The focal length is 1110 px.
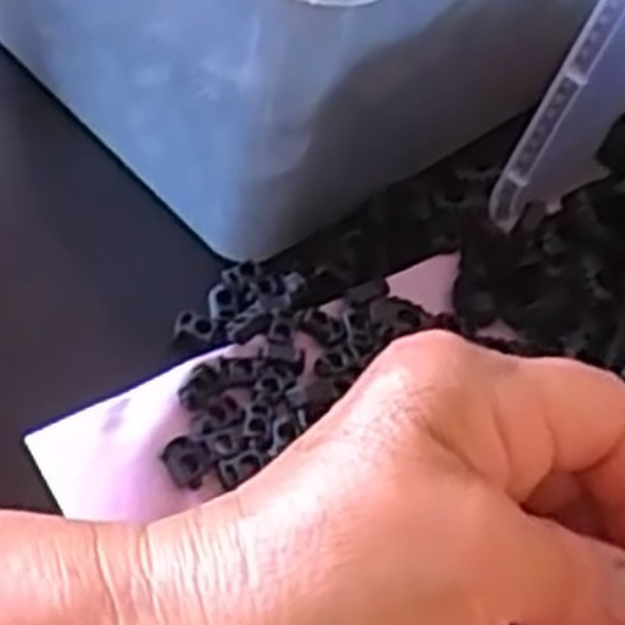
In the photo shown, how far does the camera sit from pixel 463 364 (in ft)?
0.809

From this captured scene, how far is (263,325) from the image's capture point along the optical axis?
1.200ft

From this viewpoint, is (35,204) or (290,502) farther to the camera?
(35,204)

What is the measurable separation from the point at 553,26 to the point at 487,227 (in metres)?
0.076

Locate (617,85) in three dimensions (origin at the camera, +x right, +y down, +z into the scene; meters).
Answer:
(0.105, -0.080, 0.394)

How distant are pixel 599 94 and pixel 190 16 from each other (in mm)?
153

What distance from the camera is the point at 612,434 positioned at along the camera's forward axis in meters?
0.262

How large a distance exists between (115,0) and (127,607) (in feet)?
0.644

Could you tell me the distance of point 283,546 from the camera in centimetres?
23.2

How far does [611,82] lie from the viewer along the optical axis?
39.0 cm

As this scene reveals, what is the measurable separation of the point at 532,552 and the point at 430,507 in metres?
0.025

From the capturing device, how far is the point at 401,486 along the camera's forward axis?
0.230 metres

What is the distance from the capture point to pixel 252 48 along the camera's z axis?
30.6 cm

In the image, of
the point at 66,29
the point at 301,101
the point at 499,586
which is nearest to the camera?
the point at 499,586

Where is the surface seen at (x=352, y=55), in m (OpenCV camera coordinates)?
(0.011, -0.071, 0.305)

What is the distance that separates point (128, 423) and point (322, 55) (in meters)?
0.124

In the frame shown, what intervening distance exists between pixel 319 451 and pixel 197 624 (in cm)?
4.3

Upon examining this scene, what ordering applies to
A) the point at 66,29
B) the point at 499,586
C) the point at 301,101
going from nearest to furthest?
the point at 499,586 → the point at 301,101 → the point at 66,29

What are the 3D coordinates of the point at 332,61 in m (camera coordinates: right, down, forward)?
(0.006, -0.070, 0.303)

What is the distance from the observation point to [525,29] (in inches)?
15.33

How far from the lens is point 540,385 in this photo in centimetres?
25.5

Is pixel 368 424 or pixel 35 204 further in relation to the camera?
pixel 35 204
